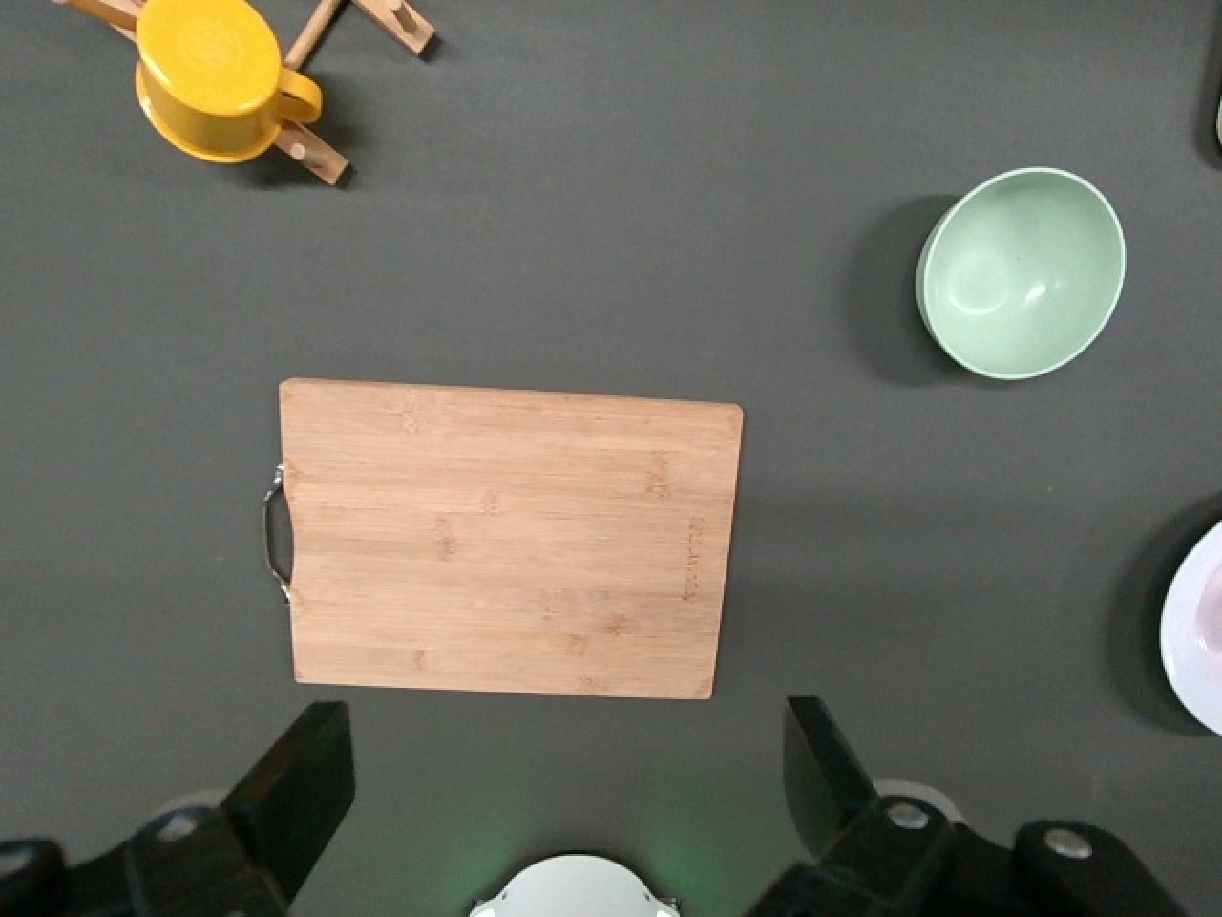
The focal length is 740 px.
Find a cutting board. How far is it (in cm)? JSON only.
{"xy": [524, 543], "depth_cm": 55.4}
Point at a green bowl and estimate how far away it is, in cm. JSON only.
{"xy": [1020, 272], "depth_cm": 52.1}
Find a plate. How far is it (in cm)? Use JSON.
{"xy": [1190, 639], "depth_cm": 58.2}
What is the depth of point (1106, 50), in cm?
49.9
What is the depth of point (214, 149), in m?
0.436
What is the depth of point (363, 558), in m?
0.554
